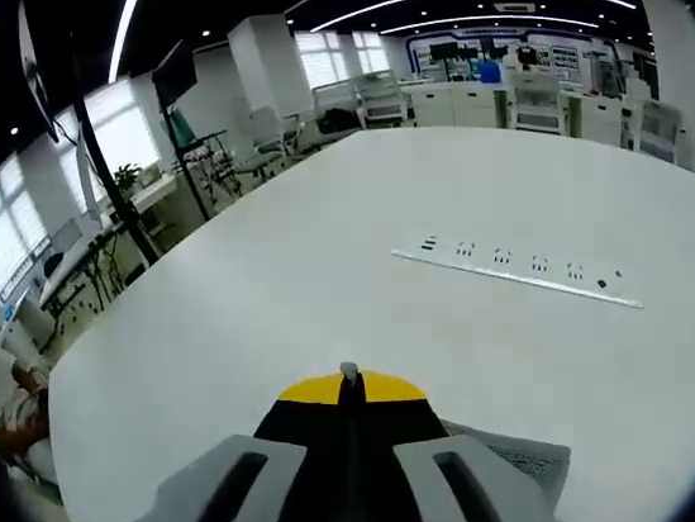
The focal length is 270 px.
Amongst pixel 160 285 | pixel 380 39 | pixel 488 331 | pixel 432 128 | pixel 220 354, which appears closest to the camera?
pixel 488 331

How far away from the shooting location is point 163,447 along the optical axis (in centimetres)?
15.7

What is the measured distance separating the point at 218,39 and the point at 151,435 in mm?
5433

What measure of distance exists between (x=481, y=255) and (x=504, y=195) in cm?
15.0

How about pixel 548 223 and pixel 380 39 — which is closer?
pixel 548 223

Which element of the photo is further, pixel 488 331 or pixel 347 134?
pixel 347 134

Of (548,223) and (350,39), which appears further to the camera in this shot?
(350,39)

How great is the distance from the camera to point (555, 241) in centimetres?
24.0

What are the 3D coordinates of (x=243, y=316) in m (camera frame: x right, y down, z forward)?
(-0.116, 0.062, 0.280)

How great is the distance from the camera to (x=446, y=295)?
23.4 centimetres

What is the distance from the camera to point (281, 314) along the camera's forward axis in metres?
0.268

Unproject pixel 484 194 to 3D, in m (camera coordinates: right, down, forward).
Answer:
(0.205, -0.098, 0.356)

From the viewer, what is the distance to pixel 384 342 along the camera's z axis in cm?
21.3

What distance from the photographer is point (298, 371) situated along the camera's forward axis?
209mm

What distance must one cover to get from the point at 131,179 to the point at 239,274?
288.2 centimetres

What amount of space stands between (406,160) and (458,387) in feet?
1.590

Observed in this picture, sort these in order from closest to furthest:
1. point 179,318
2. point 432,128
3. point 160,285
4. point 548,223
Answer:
point 548,223
point 179,318
point 160,285
point 432,128

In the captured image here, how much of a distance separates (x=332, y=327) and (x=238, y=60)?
464.5 centimetres

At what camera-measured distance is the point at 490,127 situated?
191.3cm

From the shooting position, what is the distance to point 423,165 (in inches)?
19.45

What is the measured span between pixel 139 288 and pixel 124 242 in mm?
1740

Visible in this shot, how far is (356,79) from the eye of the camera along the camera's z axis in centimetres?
228.7

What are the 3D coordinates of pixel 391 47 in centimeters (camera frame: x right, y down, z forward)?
(114.0, -536.0, 511.3)
